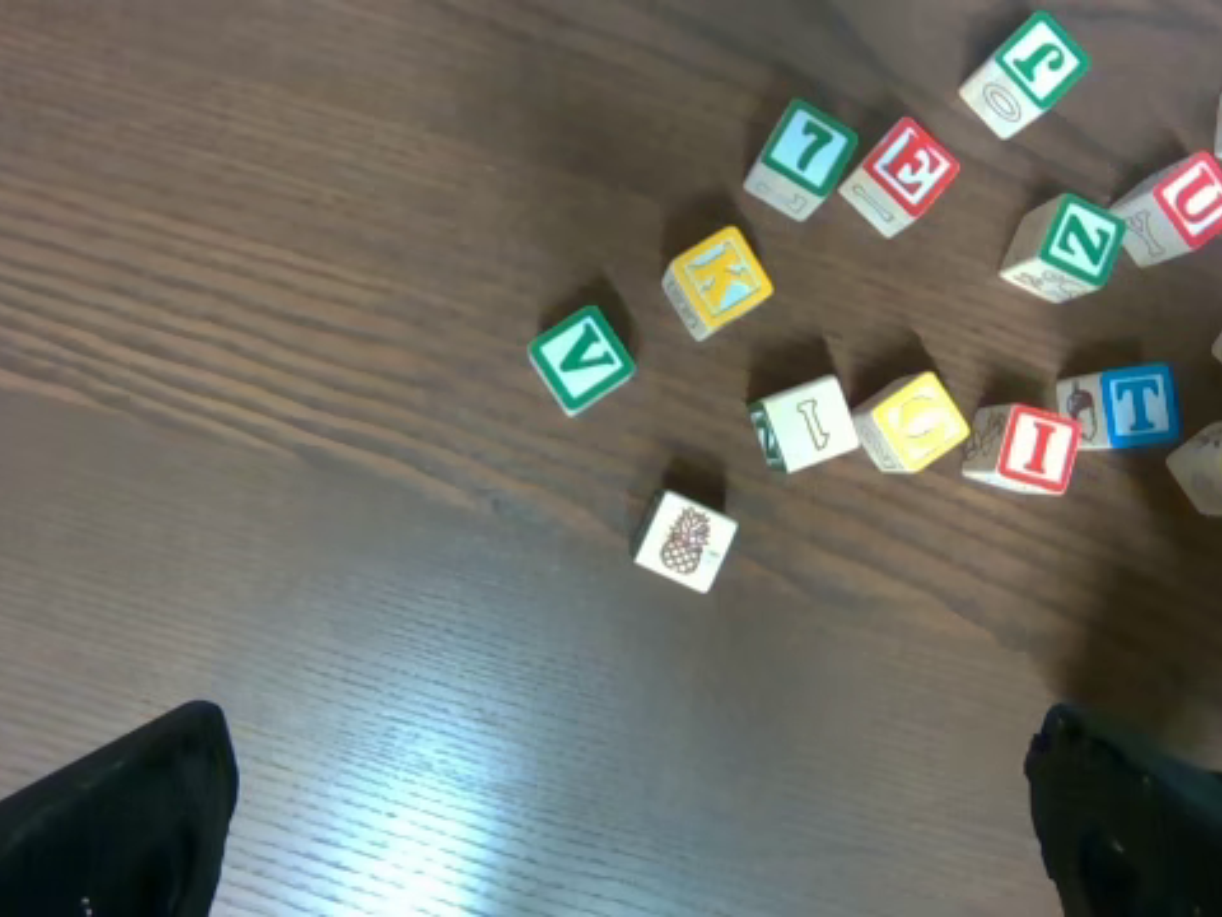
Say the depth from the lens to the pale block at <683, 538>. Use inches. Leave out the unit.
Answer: 12.2
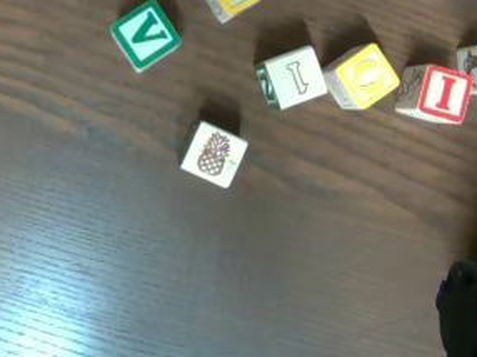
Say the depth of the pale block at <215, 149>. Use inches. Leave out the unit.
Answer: 12.2
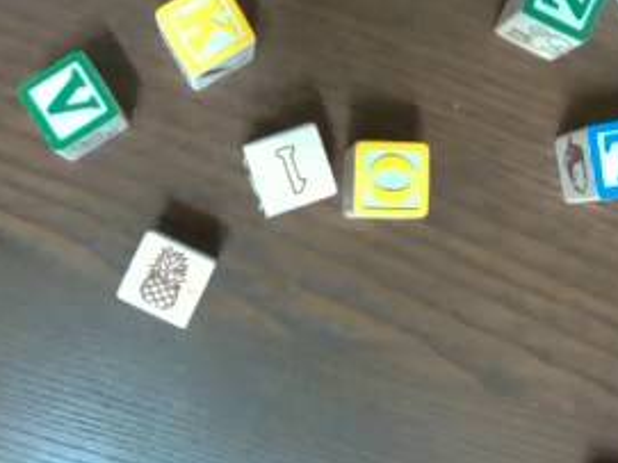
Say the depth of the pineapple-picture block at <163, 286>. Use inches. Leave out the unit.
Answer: 11.5
